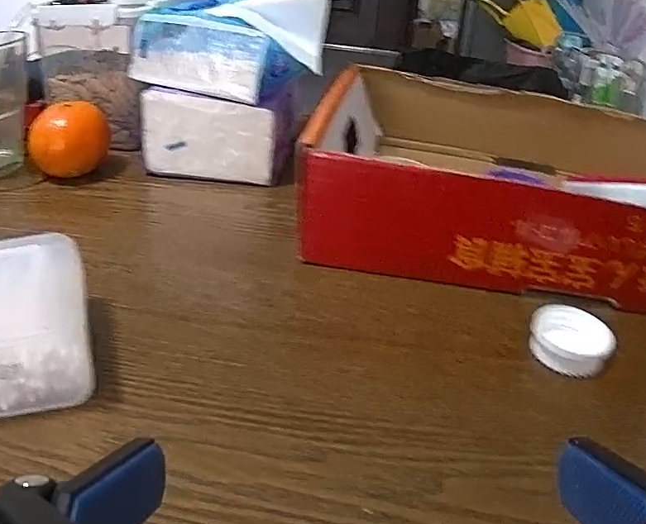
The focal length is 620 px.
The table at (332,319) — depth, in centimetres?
31.5 centimetres.
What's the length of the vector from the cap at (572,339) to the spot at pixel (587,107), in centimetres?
29.1 centimetres.
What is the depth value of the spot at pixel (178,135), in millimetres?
435 millimetres.
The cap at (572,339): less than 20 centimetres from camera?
No.
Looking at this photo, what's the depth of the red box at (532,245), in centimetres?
32.5 centimetres.
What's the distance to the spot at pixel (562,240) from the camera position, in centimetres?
32.0 centimetres.
